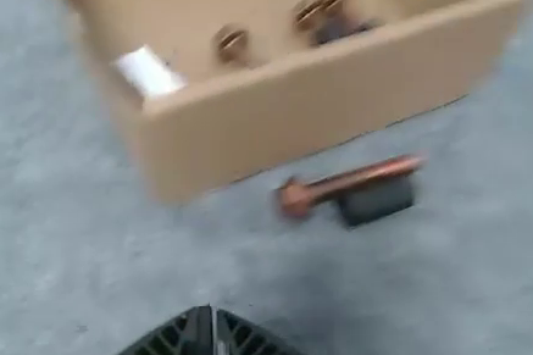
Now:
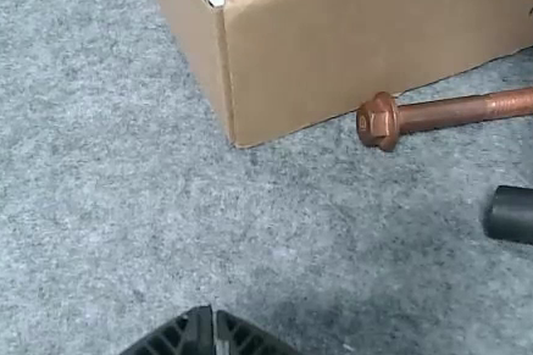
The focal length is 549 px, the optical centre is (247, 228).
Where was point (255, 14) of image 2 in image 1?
[176, 114]
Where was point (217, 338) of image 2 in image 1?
on the gripper
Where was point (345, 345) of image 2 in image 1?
out of view
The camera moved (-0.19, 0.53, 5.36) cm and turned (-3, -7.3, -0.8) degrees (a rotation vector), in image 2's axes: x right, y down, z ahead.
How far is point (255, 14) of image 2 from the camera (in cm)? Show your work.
Same point in image 1: (176, 114)
Lens distortion: small
Without the rotation = (176, 114) rotated by (3, 7.3, 0.8) degrees = (248, 84)
Shift in y = 84 - 14 = 70 px
Pixels from centre = 84 - 228 = -144 px
Depth = (focal length × move down - pixels from centre × move ahead) / shift = (549 × 0.53 - (-144) × 5.36) / 70 = (290.97 - (-771.84)) / 70 = 1062.81 / 70 = 15.2 cm
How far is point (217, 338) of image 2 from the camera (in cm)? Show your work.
Same point in image 1: it moves with the camera, so can't triangulate
Depth by eye ≈ 11.8 cm
